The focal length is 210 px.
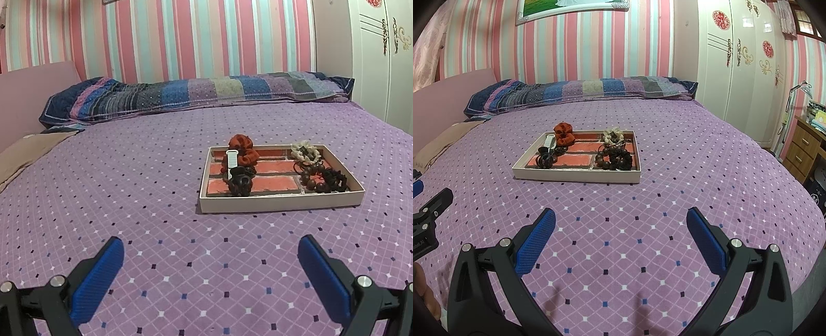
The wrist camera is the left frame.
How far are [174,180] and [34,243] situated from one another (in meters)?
0.36

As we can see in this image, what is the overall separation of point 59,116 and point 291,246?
157.2cm

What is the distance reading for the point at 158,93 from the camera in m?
1.23

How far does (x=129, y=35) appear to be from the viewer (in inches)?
60.76

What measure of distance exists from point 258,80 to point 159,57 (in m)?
0.94

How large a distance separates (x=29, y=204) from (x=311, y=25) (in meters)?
2.26

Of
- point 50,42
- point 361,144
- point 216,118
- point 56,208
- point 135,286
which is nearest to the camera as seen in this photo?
point 135,286

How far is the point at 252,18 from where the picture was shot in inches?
57.99

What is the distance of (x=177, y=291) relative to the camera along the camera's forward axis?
239 mm

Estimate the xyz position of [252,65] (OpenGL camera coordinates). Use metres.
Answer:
(0.392, 0.889, -1.680)

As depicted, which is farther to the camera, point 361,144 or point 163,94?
point 163,94

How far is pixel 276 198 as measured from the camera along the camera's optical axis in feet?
1.16

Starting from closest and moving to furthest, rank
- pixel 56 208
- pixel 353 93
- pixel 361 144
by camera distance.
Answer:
pixel 56 208, pixel 361 144, pixel 353 93

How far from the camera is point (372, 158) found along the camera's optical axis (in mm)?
506

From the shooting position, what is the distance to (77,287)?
6.3cm

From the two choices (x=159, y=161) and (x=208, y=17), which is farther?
(x=208, y=17)

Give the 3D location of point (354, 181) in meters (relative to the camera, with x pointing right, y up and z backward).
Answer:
(0.315, -0.027, -0.374)

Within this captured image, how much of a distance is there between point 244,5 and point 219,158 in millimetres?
1634

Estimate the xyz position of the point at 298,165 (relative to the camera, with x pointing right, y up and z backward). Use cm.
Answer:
(23.7, 0.9, -51.3)

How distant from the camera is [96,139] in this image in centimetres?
86.5

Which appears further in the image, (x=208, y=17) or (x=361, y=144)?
(x=208, y=17)

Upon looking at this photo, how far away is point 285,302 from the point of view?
0.679ft

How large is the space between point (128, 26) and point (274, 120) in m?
1.57
